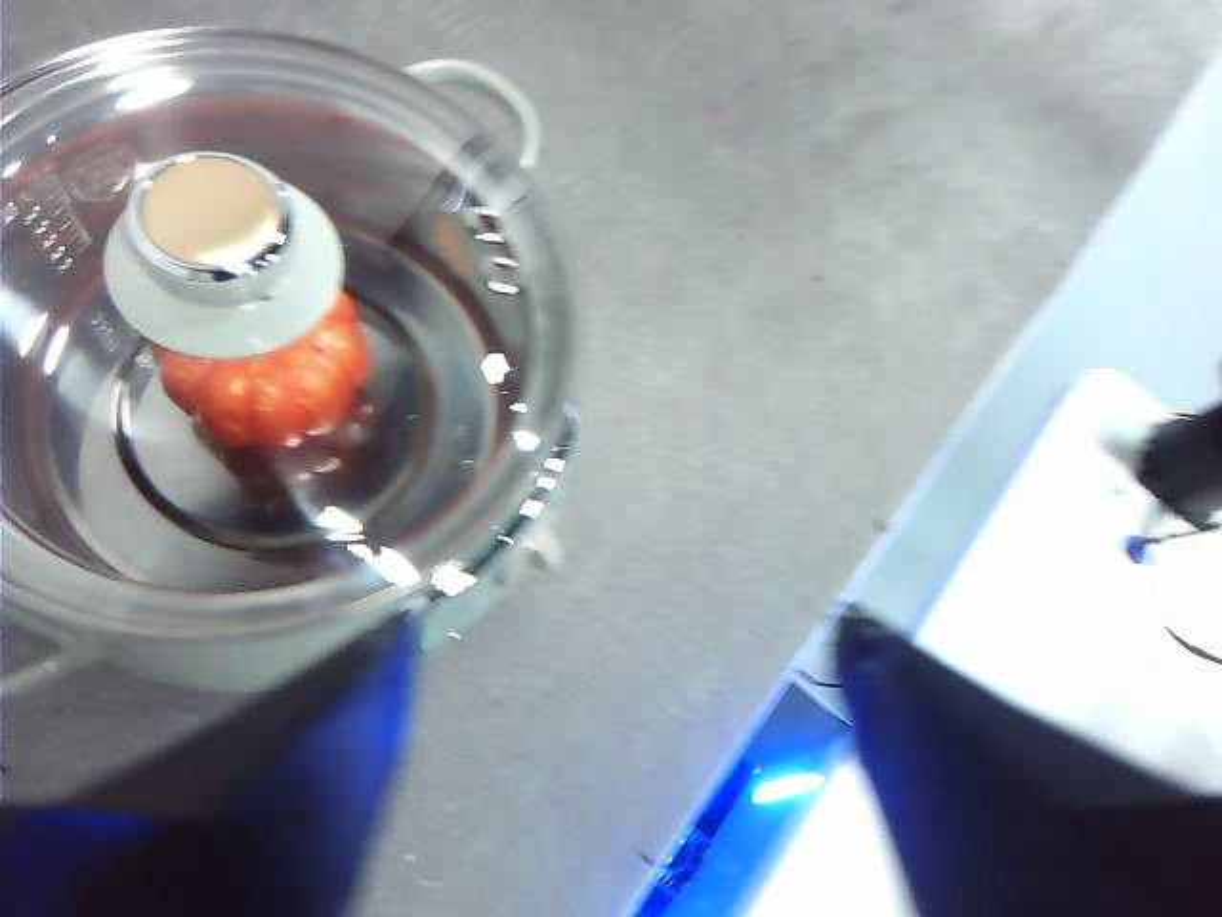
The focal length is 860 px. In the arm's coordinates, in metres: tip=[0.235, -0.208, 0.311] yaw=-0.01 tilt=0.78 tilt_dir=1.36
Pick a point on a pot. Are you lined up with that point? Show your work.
Pot: pixel (191, 648)
Going straight down, the gripper lands at: (503, 767)
Offset right in the image ≈ -0.110 m
Offset up in the image ≈ 0.029 m
Image right, in the arm's axes = (cos(yaw), sin(yaw)) = (cos(-0.01), sin(-0.01)) = (1.000, -0.010)
Image up, in the arm's axes = (-sin(yaw), cos(yaw)) = (0.010, 1.000)
Move = offset right * image right + offset up * image up = -0.110 * (1.000, -0.010) + 0.029 * (0.010, 1.000) = (-0.110, 0.030) m
Goal = tip + move = (0.235, -0.208) + (-0.110, 0.030) = (0.125, -0.178) m
Length of the move = sqrt((-0.110)^2 + 0.030^2) = 0.114 m
Lined up (within 0.02 m)? 0.114 >= 0.02, so no
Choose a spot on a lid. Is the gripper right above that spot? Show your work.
Lid: pixel (438, 287)
Going straight down, the gripper lands at: (503, 767)
Offset right in the image ≈ -0.046 m
Offset up in the image ≈ 0.219 m
Image right, in the arm's axes = (cos(yaw), sin(yaw)) = (cos(-0.01), sin(-0.01)) = (1.000, -0.010)
Image up, in the arm's axes = (-sin(yaw), cos(yaw)) = (0.010, 1.000)
Move = offset right * image right + offset up * image up = -0.046 * (1.000, -0.010) + 0.219 * (0.010, 1.000) = (-0.044, 0.219) m
Goal = tip + move = (0.235, -0.208) + (-0.044, 0.219) = (0.191, 0.011) m
Length of the move = sqrt((-0.044)^2 + 0.219^2) = 0.223 m
Lined up (within 0.02 m)? 0.223 >= 0.02, so no
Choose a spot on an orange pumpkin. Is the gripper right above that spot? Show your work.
Orange pumpkin: pixel (268, 390)
Going straight down, the gripper lands at: (503, 767)
Offset right in the image ≈ -0.106 m
Offset up in the image ≈ 0.136 m
Image right, in the arm's axes = (cos(yaw), sin(yaw)) = (cos(-0.01), sin(-0.01)) = (1.000, -0.010)
Image up, in the arm's axes = (-sin(yaw), cos(yaw)) = (0.010, 1.000)
Move = offset right * image right + offset up * image up = -0.106 * (1.000, -0.010) + 0.136 * (0.010, 1.000) = (-0.105, 0.137) m
Goal = tip + move = (0.235, -0.208) + (-0.105, 0.137) = (0.130, -0.071) m
Length of the move = sqrt((-0.105)^2 + 0.137^2) = 0.173 m
Lined up (within 0.02 m)? 0.173 >= 0.02, so no
